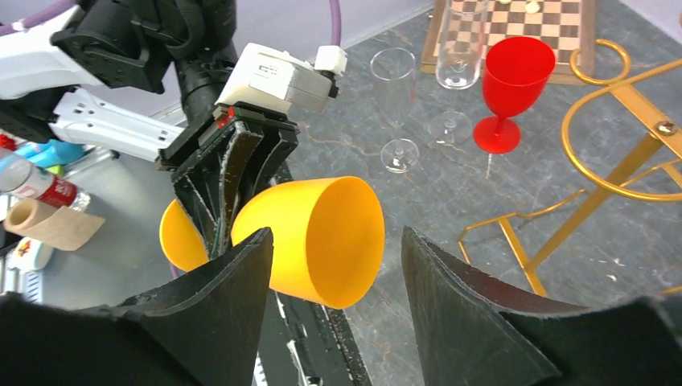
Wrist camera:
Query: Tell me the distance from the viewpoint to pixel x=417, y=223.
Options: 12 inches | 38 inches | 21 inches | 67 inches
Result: 21 inches
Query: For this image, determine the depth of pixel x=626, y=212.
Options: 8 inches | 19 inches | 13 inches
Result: 19 inches
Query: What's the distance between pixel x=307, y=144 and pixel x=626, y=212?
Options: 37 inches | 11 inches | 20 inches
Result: 20 inches
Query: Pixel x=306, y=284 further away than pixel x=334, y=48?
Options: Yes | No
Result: No
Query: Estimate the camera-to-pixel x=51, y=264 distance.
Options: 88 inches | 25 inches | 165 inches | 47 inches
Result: 25 inches
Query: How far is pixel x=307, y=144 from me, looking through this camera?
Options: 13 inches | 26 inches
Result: 26 inches
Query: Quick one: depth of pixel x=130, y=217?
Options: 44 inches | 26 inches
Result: 26 inches
